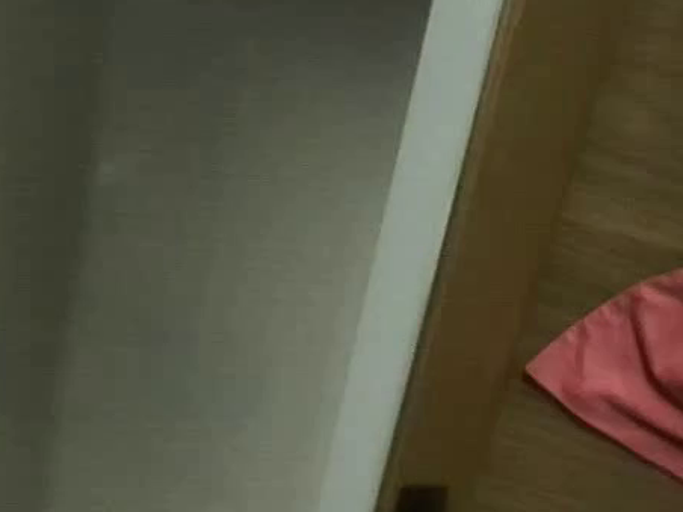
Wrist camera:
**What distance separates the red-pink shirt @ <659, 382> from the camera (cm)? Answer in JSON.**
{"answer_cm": 61.8}

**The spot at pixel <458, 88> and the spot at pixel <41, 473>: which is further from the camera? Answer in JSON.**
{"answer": "spot at pixel <41, 473>"}

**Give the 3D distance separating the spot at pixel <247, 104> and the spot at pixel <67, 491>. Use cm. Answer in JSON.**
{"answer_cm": 16.9}

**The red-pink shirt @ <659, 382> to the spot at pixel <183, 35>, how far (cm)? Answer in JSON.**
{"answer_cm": 36.3}

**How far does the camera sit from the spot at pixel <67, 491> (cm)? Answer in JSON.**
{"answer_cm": 43.8}

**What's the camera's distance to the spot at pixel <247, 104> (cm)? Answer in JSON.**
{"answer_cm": 37.2}

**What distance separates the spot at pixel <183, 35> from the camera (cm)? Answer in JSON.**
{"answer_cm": 37.5}

